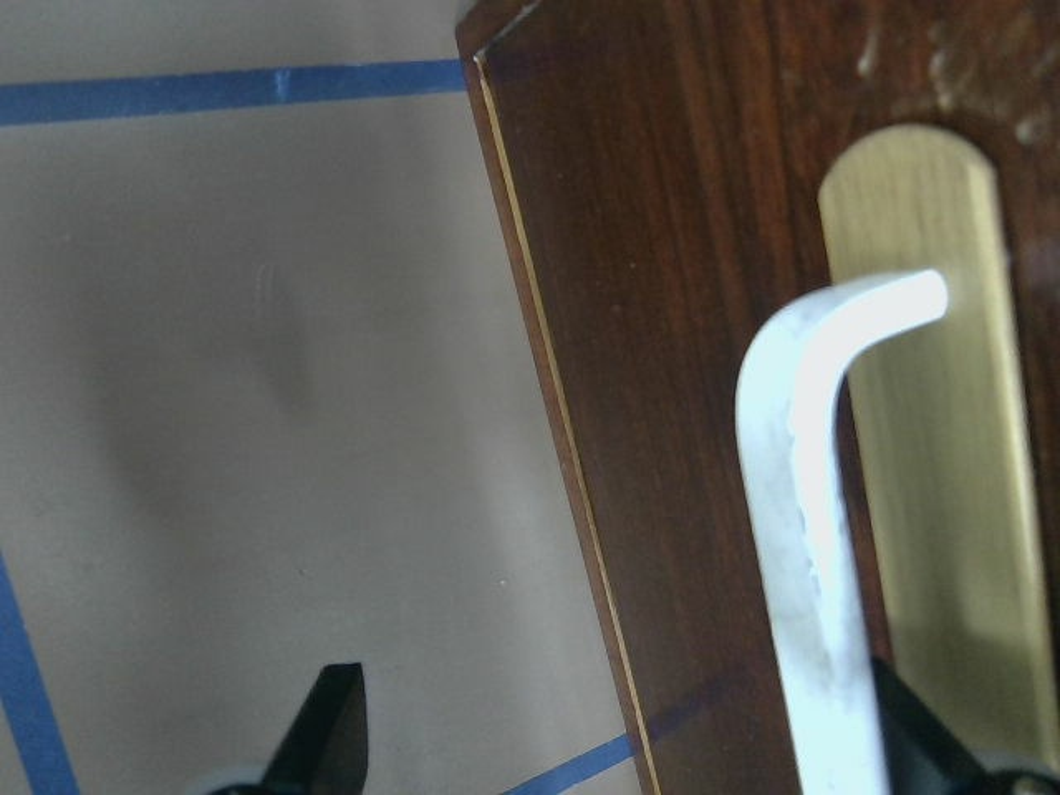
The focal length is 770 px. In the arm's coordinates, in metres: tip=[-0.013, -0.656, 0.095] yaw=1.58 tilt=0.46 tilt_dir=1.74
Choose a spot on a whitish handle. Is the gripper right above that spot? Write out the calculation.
Whitish handle: pixel (810, 545)
Spot straight below the gripper: (444, 570)
Error right in the picture ≈ 0.004 m
Error up in the picture ≈ 0.039 m
Picture right, in the arm's axes = (cos(yaw), sin(yaw)) = (cos(1.58), sin(1.58)) = (-0.009, 1.000)
Picture up, in the arm's axes = (-sin(yaw), cos(yaw)) = (-1.000, -0.009)
Move = error right × picture right + error up × picture up = 0.004 × (-0.009, 1.000) + 0.039 × (-1.000, -0.009) = (-0.039, 0.004) m
Goal = tip + move = (-0.013, -0.656) + (-0.039, 0.004) = (-0.052, -0.652) m
Distance to move = √((-0.039)² + 0.004²) = 0.039 m
Lined up (within 0.02 m)? 0.039 ≥ 0.02, so no
